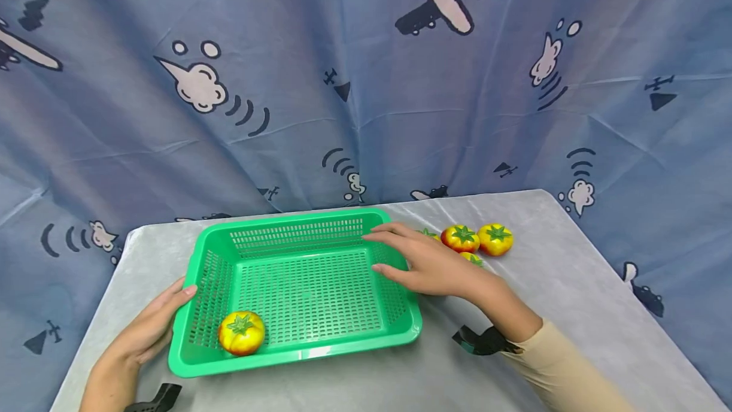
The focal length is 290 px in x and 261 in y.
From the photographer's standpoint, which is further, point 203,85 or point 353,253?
point 353,253

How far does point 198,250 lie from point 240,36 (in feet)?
1.225

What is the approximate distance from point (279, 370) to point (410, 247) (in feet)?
1.033

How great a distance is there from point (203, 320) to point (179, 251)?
0.232m

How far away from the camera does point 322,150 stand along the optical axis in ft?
1.903

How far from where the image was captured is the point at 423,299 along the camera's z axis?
525 millimetres

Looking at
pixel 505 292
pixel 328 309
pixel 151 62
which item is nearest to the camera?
pixel 505 292

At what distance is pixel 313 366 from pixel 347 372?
2.21 inches

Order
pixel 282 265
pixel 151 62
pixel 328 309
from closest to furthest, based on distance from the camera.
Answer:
1. pixel 151 62
2. pixel 328 309
3. pixel 282 265

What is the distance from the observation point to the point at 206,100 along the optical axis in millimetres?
433

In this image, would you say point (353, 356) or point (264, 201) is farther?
point (264, 201)

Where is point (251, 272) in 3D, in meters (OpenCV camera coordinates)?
(-0.229, 0.148, 0.565)

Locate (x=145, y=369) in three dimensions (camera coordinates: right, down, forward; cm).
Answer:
(-35.6, 29.1, 44.6)

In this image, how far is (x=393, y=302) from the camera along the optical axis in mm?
486

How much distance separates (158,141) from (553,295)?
2.566ft

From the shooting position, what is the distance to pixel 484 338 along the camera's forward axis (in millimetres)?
362

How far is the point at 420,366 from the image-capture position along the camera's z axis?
461mm

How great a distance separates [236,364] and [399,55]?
0.557 meters

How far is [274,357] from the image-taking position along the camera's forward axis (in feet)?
1.218

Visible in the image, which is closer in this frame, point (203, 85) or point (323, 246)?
point (203, 85)

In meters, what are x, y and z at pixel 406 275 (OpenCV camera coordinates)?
(0.052, 0.099, 0.367)

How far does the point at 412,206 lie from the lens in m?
0.707

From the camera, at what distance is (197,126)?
47.1 centimetres
